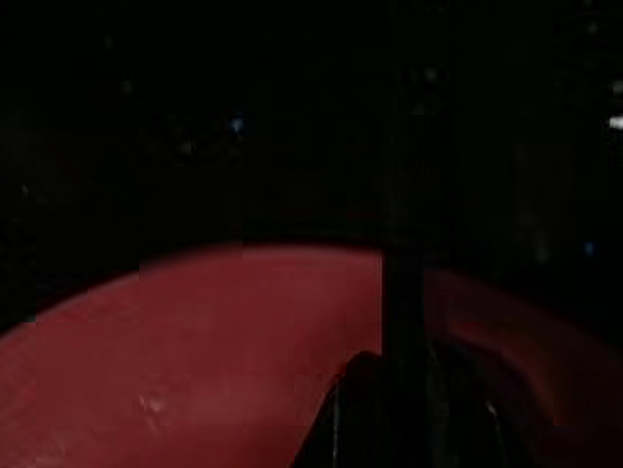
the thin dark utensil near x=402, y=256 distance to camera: 0.120 m
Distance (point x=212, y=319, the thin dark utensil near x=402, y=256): 0.040 m
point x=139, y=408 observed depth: 0.135 m
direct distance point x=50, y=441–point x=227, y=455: 0.039 m
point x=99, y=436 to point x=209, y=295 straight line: 0.038 m
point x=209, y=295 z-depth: 0.133 m
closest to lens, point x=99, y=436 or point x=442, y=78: point x=99, y=436
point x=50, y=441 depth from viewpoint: 0.138 m
